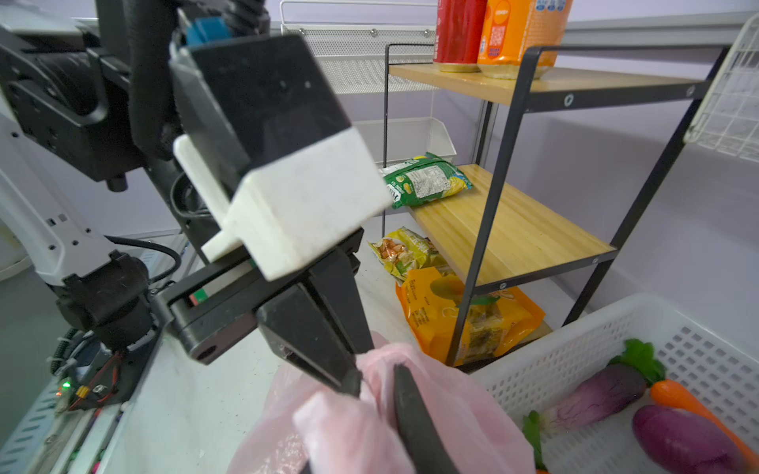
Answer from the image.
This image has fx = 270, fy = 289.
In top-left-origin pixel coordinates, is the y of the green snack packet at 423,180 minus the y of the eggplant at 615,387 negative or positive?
negative
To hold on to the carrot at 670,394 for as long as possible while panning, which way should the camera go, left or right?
right
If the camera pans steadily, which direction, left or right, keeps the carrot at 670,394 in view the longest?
right
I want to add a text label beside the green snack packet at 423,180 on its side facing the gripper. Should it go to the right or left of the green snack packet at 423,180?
left
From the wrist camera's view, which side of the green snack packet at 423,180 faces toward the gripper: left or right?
left
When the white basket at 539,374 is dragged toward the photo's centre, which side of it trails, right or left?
right
